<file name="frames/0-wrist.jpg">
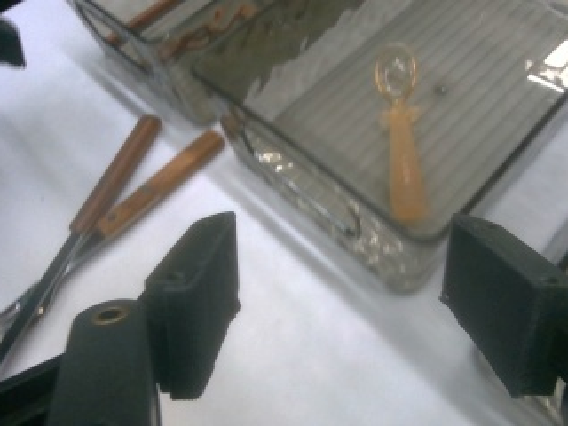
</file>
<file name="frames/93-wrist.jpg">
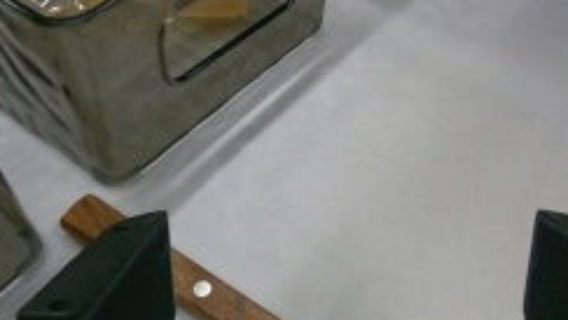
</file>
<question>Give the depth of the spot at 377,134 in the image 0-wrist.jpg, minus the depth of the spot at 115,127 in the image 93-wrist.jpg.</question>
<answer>2.6 inches</answer>
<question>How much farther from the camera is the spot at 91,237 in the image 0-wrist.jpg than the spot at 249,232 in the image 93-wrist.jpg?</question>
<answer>2.1 inches</answer>
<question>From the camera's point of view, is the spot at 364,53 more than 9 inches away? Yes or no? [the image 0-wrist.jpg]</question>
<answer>yes</answer>
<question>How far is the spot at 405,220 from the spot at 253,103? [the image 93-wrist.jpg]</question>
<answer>3.5 inches</answer>
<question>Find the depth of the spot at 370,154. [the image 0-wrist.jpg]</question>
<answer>9.7 inches</answer>
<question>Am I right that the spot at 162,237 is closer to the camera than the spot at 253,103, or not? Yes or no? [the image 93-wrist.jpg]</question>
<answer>yes</answer>
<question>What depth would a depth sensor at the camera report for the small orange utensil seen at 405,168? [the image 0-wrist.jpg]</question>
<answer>9.1 inches</answer>
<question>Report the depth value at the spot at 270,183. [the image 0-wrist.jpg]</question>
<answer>9.6 inches</answer>
